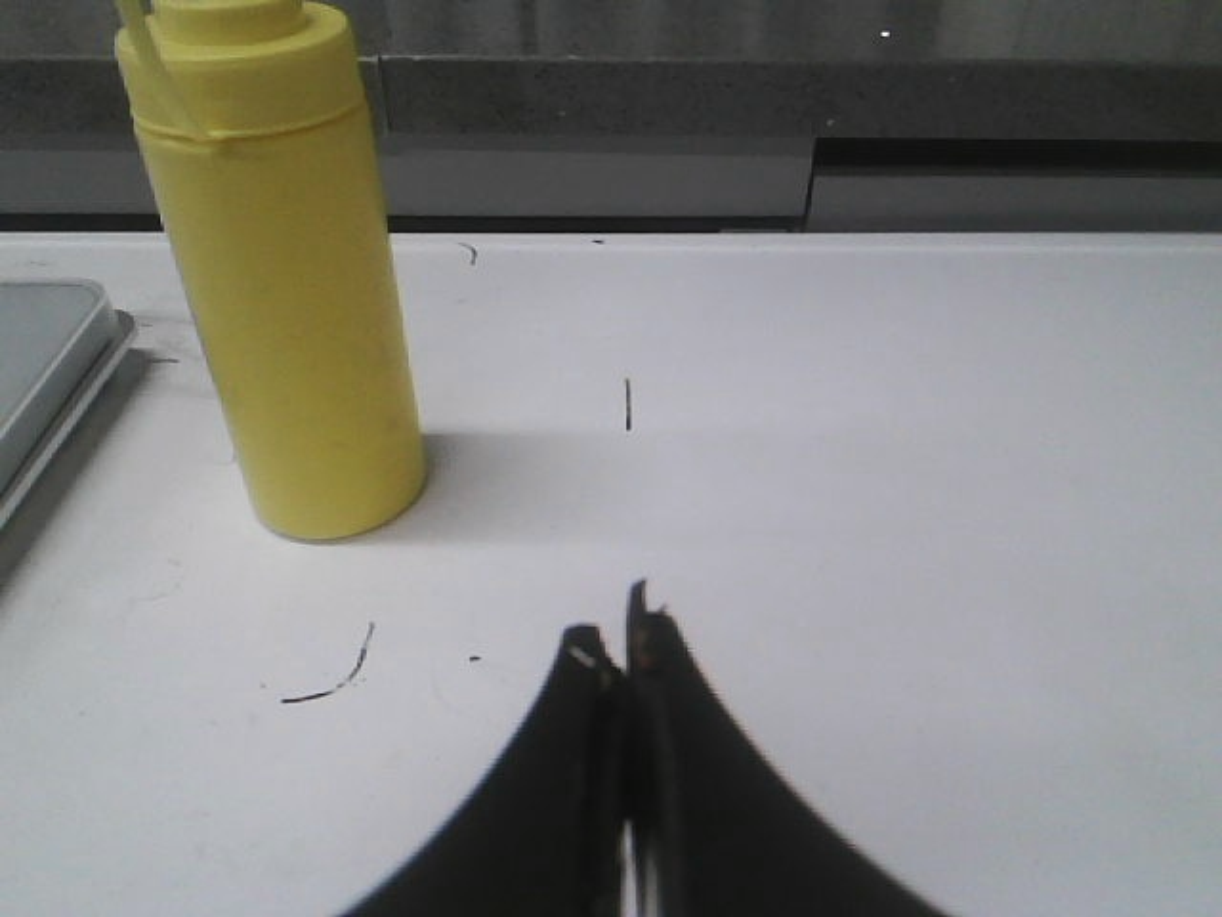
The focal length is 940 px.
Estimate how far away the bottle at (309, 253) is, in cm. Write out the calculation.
Actual span ~ 5.9 cm
Edges: (182, 280), (387, 237)
Apparent span = sqrt((387 - 182)**2 + (280 - 237)**2) = 209 px
Distance = focal length * actual span / apparent span = 940 * 5.9 / 209 = 26.5 cm
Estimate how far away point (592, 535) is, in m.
0.333
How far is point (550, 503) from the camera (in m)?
0.347
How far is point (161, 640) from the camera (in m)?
0.294
